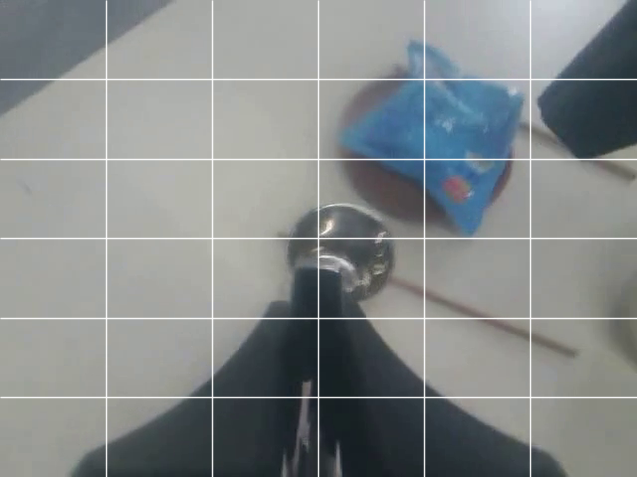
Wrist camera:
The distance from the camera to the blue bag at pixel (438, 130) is 369 millimetres.
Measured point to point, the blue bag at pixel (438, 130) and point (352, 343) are 302 millimetres apart.
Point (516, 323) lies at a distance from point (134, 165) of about 322 millimetres.
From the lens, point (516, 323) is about 361 millimetres away.
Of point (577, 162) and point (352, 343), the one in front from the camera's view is point (352, 343).
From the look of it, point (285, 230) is 382 millimetres from the camera.
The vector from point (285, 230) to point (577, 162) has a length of 263 millimetres.
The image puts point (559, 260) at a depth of 386 millimetres.
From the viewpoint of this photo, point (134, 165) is 405 millimetres away.
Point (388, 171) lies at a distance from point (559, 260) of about 150 millimetres.
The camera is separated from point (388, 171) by 397 millimetres.
